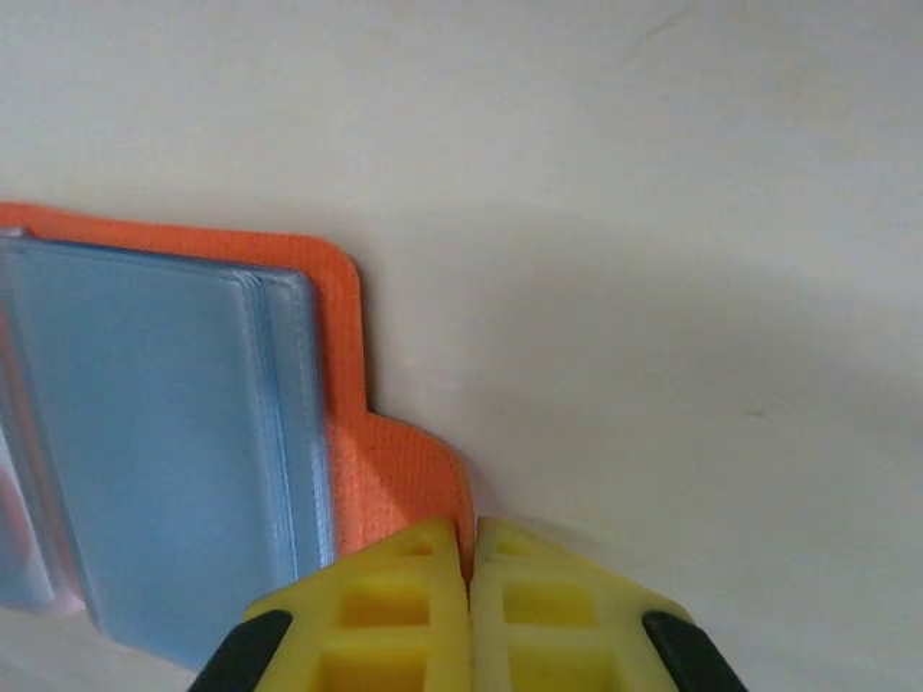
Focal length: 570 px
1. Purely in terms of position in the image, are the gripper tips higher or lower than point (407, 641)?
higher
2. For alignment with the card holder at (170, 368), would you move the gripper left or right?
left
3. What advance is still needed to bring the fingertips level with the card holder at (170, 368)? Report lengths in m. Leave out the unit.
0.017
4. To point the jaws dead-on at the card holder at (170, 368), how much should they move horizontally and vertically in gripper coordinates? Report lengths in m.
left 0.052, up 0.024
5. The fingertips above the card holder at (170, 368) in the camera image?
no
